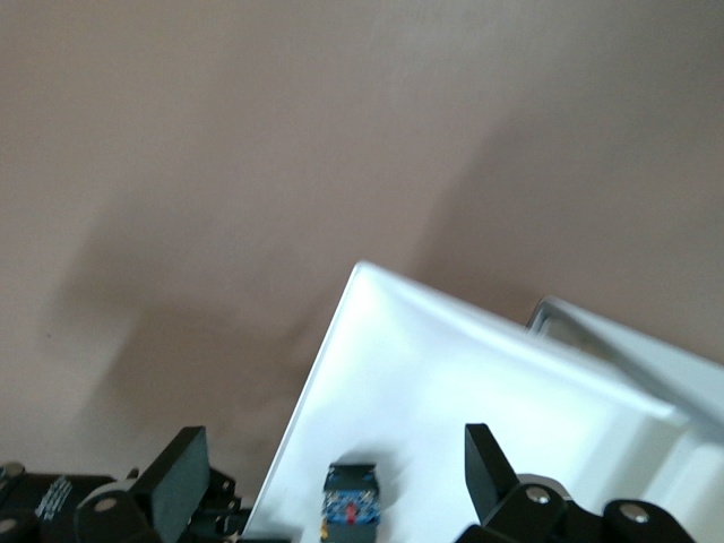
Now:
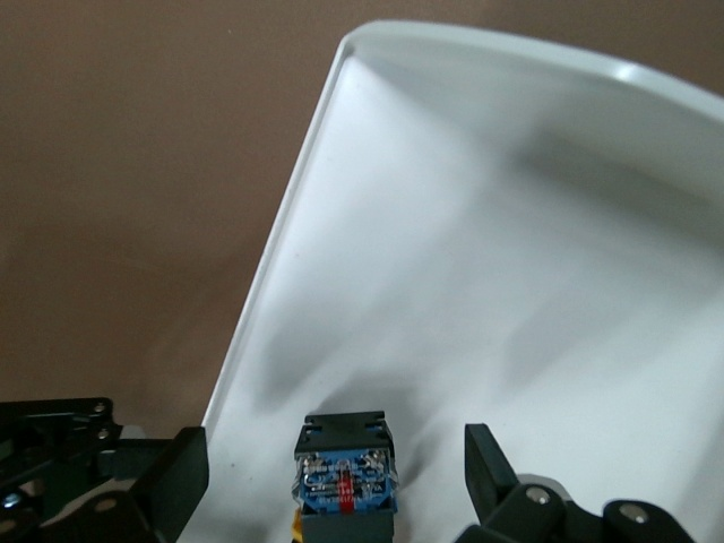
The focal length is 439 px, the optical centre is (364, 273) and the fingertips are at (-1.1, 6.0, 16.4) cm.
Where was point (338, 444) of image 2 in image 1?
[347, 486]
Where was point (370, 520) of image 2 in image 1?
[363, 530]
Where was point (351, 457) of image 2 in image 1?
[354, 495]
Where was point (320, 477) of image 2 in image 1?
[337, 504]
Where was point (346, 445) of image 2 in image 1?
[352, 487]
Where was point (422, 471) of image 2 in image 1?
[397, 500]
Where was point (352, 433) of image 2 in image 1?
[355, 480]
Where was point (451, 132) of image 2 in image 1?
[418, 313]
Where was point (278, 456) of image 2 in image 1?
[313, 490]
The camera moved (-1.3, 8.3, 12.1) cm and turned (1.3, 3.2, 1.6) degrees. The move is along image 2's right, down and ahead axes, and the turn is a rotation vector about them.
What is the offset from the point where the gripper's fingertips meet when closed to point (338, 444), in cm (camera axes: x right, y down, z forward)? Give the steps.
In image 1: (347, 486)
Lens distortion: small
With the camera's turn undone = (347, 486) rotated by (-1.3, -3.2, -1.6) degrees = (328, 500)
Parallax in y = 500 - 444 = 56 px
Pixels from centre = 500 - 273 = 227 px
Depth = (focal length * move down - pixels from centre * move ahead) / parallax = (439 * 8.3 - 227 * 12.1) / 56 = (3643.7 - 2746.7) / 56 = 897 / 56 = 16.0 cm
Right of the camera = (x - centre x) * depth / focal length = (338 - 364) * 16.0 / 439 = -0.9 cm
Down from the camera = (y - centre y) * depth / focal length = (444 - 273) * 16.0 / 439 = 6.2 cm
From the fingertips = (right, down, depth) - fingertips = (-0.9, 6.2, 16.0) - (-1.1, 6.0, 16.4) = (0.2, 0.2, -0.4) cm
Between the fingers? yes
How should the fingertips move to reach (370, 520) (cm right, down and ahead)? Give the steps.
In image 1: (363, 530)
Lens distortion: small
With the camera's turn undone = (363, 530) rotated by (-1.3, -3.2, -1.6) degrees = (346, 544)
Parallax in x = 346 - 370 = -24 px
Pixels from centre = 346 - 364 = -18 px
Depth = (focal length * move right - pixels from centre * move ahead) / parallax = (439 * (-1.3) - (-18) * 12.1) / (-24) = (-570.7 - (-217.8)) / (-24) = -352.9 / (-24) = 14.7 cm
Right of the camera = (x - centre x) * depth / focal length = (370 - 364) * 14.7 / 439 = 0.2 cm
Down from the camera = (y - centre y) * depth / focal length = (520 - 273) * 14.7 / 439 = 8.3 cm
From the fingertips = (right, down, depth) - fingertips = (0.2, 8.3, 14.7) - (-1.1, 6.0, 16.4) = (1.3, 2.3, -1.7) cm
Between the fingers? no
